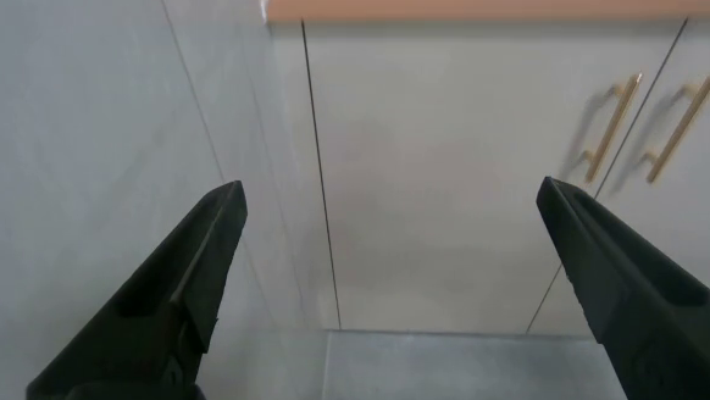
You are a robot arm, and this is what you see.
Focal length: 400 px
Checking the surface at (449, 103) against the surface at (484, 312), the one with less depth is the surface at (449, 103).
The depth of the surface at (626, 84) is 38.1 cm.
The distance from the camera to the surface at (678, 140) is 41.4 cm.
The surface at (319, 55) lies at roughly 37.9 cm from the camera.
The distance from the camera to the surface at (434, 399) is 77.8 cm.
